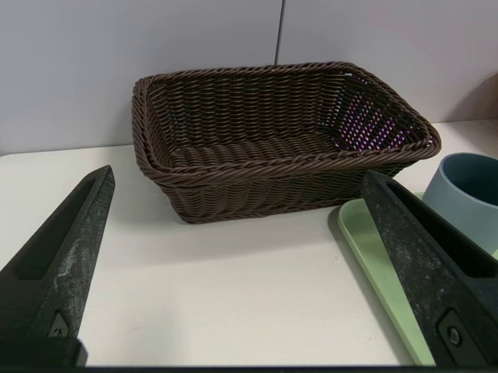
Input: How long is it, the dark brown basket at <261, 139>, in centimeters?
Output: 29.4 centimeters
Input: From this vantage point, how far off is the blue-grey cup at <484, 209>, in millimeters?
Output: 245 millimeters
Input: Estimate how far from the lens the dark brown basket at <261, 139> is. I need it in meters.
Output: 0.473 meters
